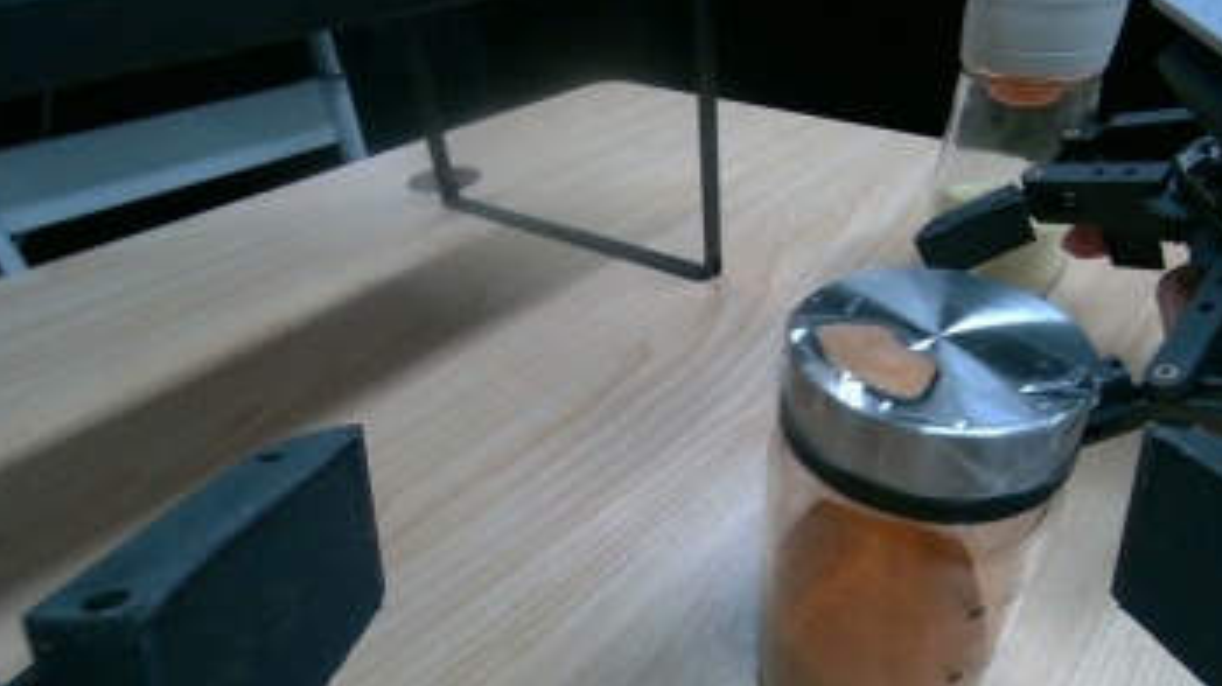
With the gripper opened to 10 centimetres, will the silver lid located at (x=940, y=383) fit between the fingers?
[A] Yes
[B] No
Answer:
[A] Yes
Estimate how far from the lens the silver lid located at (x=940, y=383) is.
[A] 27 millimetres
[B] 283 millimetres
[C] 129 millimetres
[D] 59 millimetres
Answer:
[C] 129 millimetres
